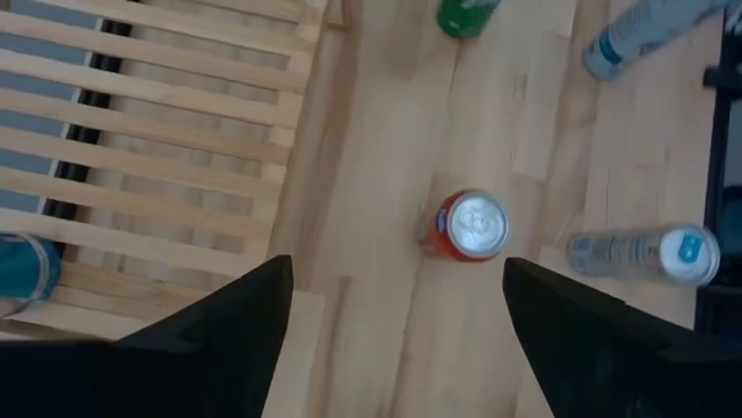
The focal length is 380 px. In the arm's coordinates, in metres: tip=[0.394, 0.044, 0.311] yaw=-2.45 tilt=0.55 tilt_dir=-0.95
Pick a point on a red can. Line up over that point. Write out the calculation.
Red can: at (465, 226)
Where the gripper would land: (371, 286)
Offset right in the image ≈ 0.074 m
Offset up in the image ≈ 0.047 m
Image right, in the arm's axes = (cos(yaw), sin(yaw)) = (cos(-2.45), sin(-2.45)) = (-0.770, -0.638)
Image up, in the arm's axes = (-sin(yaw), cos(yaw)) = (0.638, -0.770)
Move = offset right × image right + offset up × image up = 0.074 × (-0.770, -0.638) + 0.047 × (0.638, -0.770) = (-0.027, -0.083) m
Goal = tip + move = (0.394, 0.044) + (-0.027, -0.083) = (0.367, -0.039) m
Length of the move = √((-0.027)² + (-0.083)²) = 0.087 m
Lined up before moving (within 0.02 m)? 0.087 ≥ 0.02, so no
